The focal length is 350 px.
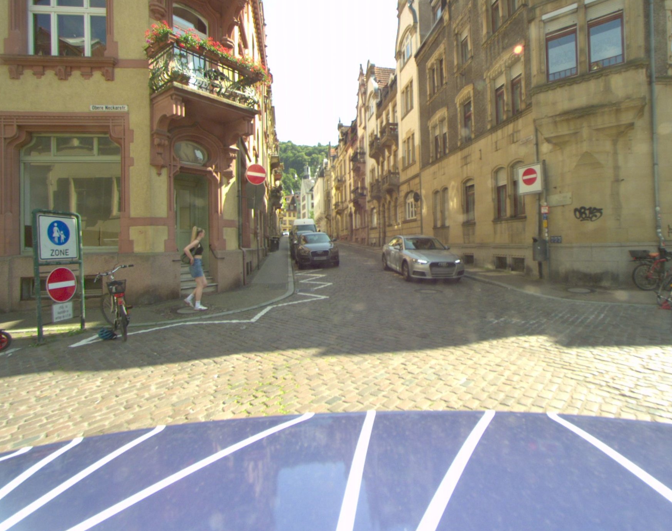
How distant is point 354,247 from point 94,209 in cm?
2267

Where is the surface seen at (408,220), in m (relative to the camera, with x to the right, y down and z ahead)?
(4.94, -2.96, 22.77)

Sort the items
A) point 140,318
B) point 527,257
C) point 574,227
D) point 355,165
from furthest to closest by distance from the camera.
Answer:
1. point 355,165
2. point 527,257
3. point 574,227
4. point 140,318

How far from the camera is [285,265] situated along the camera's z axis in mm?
17390

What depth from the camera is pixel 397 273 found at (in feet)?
38.4

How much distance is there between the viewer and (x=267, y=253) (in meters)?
22.3

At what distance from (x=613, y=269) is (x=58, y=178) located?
15.1 meters

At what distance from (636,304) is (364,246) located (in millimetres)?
23723

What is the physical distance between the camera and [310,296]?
1011cm

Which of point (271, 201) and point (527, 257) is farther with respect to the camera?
point (271, 201)

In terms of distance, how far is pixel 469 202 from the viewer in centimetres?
1487

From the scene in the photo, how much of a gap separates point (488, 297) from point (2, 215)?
11.6 meters

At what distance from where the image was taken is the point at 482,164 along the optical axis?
13108mm

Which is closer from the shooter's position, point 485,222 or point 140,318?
point 140,318

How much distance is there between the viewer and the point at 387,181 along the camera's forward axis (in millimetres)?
24335

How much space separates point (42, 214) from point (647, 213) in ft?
51.6

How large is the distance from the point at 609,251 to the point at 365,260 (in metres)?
12.1

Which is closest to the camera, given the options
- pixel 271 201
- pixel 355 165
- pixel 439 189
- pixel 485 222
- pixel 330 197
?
pixel 485 222

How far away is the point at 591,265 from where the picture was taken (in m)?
8.52

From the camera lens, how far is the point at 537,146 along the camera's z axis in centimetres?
973

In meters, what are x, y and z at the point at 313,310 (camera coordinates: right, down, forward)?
(-0.45, 1.00, 8.26)

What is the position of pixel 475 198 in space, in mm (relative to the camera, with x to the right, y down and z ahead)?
(5810, -2723, 13750)
